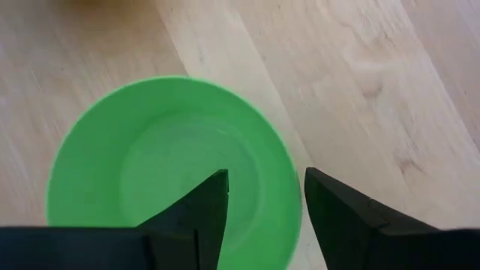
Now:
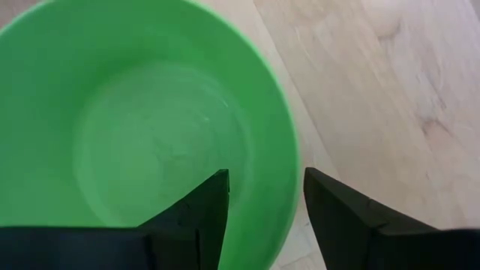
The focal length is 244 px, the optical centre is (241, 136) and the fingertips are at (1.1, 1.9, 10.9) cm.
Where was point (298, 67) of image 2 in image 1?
[300, 117]
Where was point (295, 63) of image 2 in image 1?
[297, 114]
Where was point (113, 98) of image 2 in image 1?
[151, 140]
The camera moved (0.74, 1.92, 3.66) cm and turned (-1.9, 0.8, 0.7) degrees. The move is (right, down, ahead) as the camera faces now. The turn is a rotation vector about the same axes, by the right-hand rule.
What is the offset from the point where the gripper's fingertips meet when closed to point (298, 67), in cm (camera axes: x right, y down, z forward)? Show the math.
Same point in image 1: (300, 117)
Lens distortion: small
Corrected for the turn = (300, 117) rotated by (1.9, -0.8, -0.7) degrees = (296, 108)
Disparity in y = 108 - 67 = 41 px
Pixels from centre = 108 - 136 = -28 px
Depth = (focal length × move down - pixels from centre × move ahead) / disparity = (244 × 1.92 - (-28) × 3.66) / 41 = (468.48 - (-102.48)) / 41 = 570.96 / 41 = 13.9 cm
Right of the camera = (x - centre x) × depth / focal length = (298 - 241) × 13.9 / 244 = 3.2 cm
Down from the camera = (y - centre y) × depth / focal length = (67 - 136) × 13.9 / 244 = -3.9 cm
Offset = (right, down, depth) - fingertips = (3.2, -3.9, 13.9) - (1.1, 1.9, 10.9) = (2.1, -5.8, 3.0) cm
Between the fingers? no
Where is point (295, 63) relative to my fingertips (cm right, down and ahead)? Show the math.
Same point in image 1: (297, 114)
Lens distortion: small
Corrected for the turn = (297, 114) rotated by (1.9, -0.8, -0.7) degrees = (293, 105)
Disparity in y = 105 - 63 = 42 px
Pixels from centre = 105 - 136 = -31 px
Depth = (focal length × move down - pixels from centre × move ahead) / disparity = (244 × 1.92 - (-31) × 3.66) / 42 = (468.48 - (-113.46)) / 42 = 581.94 / 42 = 13.9 cm
Right of the camera = (x - centre x) × depth / focal length = (295 - 241) × 13.9 / 244 = 3.1 cm
Down from the camera = (y - centre y) × depth / focal length = (63 - 136) × 13.9 / 244 = -4.2 cm
Offset = (right, down, depth) - fingertips = (3.1, -4.2, 13.9) - (1.1, 1.9, 10.9) = (2.0, -6.1, 3.0) cm
Between the fingers? no
